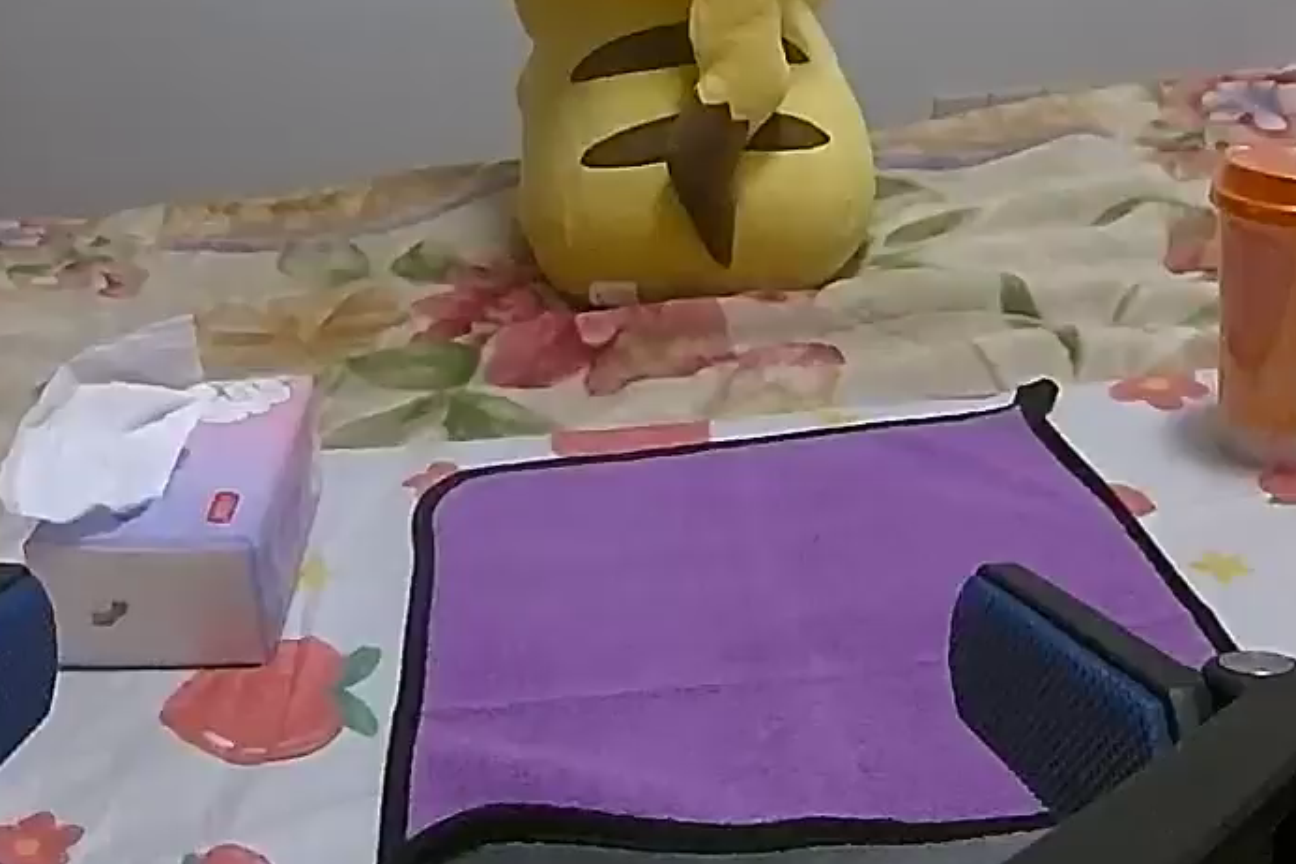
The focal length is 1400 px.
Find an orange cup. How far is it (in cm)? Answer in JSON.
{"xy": [1295, 214], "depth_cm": 52.1}
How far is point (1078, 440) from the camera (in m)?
0.611
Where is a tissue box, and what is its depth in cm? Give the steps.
Location: (193, 576)
Edges: (167, 487), (257, 664)
Size in the image = √((257 - 167)² + (664 - 487)²) = 199 px
Actual size ≈ 7.4 cm
Distance from the camera = focal length × actual size / size in the image = 1400 × 7.4 / 199 = 52.1 cm
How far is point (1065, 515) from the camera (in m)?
0.543
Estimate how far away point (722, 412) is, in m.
0.724
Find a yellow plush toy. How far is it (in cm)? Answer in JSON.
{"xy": [691, 129], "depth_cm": 82.3}
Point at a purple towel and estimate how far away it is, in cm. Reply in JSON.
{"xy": [691, 636], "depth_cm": 49.2}
